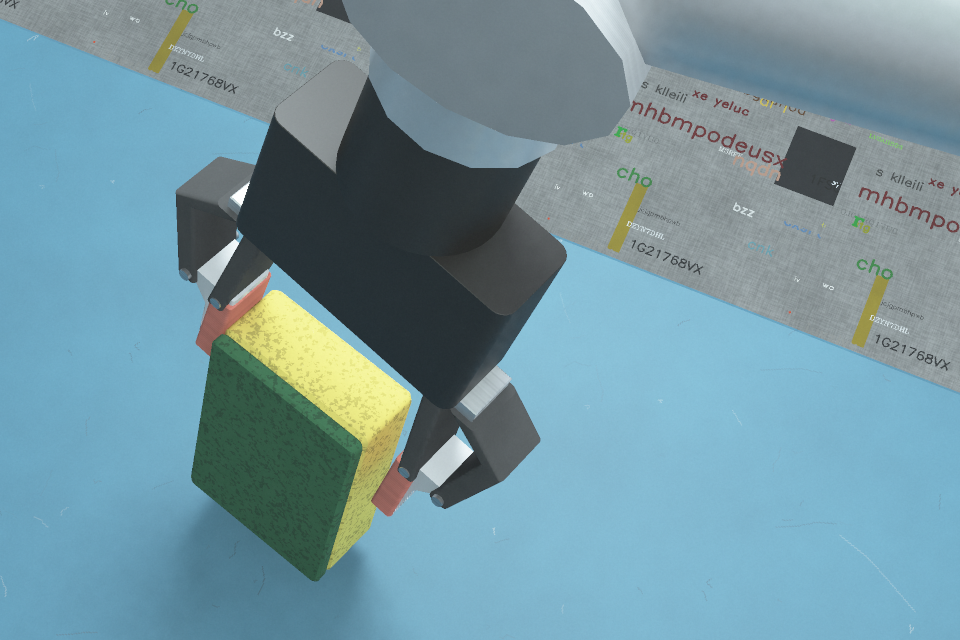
Estimate the camera's range to the spot at (931, 127). Measure in cm. A rough figure will do. Just the number. 39
I want to know how far the spot at (320, 300) is from the camera. Measure in cm. A rough figure will do. Just the number. 60
How far is it from the spot at (931, 127) over to the spot at (685, 346) (cm)? A rough figure will do. Just the number. 42
Need depth of the sponge near (296, 433) from the camera. Measure in cm. A rough figure will do. Just the number. 67
